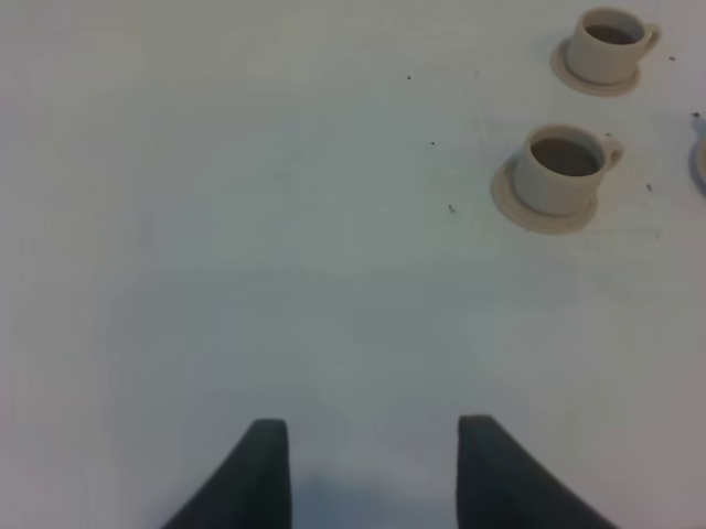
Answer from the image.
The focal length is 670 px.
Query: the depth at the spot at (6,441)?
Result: 33 cm
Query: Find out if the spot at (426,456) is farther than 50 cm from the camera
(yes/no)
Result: no
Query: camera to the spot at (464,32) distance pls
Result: 53 cm
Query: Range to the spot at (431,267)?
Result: 40 cm
